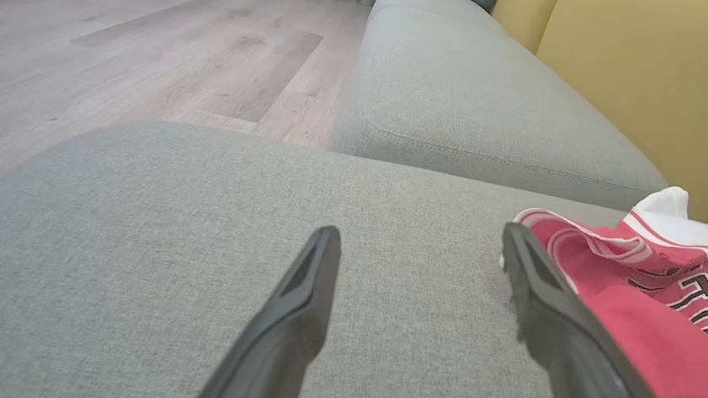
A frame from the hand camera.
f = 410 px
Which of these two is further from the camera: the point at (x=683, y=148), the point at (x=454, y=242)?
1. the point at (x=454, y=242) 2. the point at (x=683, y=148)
2

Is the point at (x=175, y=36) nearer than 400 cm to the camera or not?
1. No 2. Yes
2

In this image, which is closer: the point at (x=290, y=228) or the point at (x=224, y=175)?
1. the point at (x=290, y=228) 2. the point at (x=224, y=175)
1

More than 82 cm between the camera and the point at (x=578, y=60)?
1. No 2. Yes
2

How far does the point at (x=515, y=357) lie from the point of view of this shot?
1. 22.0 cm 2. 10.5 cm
1

